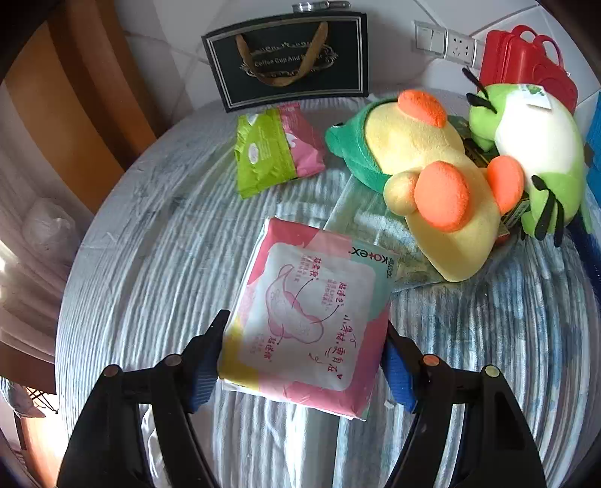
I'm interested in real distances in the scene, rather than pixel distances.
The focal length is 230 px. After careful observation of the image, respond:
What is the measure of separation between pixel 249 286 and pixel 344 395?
58 mm

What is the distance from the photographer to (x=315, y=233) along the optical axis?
0.099 metres

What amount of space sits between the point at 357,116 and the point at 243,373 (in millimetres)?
196

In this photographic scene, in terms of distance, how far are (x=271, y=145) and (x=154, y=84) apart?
469 millimetres

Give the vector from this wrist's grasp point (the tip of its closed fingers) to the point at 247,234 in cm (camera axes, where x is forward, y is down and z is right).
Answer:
(8.4, -5.4, -4.9)

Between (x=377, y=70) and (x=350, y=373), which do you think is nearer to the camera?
(x=350, y=373)

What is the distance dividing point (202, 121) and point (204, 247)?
12.54 inches

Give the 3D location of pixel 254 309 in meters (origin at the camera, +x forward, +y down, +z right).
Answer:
(0.087, 0.022, -0.018)

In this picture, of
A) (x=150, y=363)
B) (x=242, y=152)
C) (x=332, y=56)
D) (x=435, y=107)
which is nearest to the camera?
(x=435, y=107)

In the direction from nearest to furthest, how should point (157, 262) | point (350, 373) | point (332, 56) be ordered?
point (350, 373)
point (157, 262)
point (332, 56)

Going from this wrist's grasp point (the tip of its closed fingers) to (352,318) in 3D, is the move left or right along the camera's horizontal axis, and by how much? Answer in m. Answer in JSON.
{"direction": "right", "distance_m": 0.021}

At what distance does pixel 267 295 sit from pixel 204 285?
0.127 meters

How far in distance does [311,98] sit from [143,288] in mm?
401

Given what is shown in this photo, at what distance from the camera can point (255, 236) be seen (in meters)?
0.212

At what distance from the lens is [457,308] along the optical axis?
5.87 inches

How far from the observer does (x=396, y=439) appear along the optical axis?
111 millimetres

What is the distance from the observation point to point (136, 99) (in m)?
0.317

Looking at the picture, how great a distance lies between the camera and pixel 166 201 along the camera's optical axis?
0.261 meters

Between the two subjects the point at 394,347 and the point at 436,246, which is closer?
the point at 394,347

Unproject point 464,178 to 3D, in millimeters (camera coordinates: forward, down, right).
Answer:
(96, -40, 88)

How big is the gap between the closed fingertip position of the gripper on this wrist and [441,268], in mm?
106

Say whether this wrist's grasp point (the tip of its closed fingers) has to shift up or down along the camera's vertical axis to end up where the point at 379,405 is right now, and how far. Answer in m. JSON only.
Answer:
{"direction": "down", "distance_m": 0.069}

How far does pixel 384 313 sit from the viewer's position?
3.52 inches

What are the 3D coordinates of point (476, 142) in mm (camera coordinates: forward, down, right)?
(165, -116, 183)

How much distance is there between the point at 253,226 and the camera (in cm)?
21.7

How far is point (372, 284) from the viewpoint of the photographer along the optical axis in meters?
0.091

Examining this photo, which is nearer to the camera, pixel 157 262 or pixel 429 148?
pixel 429 148
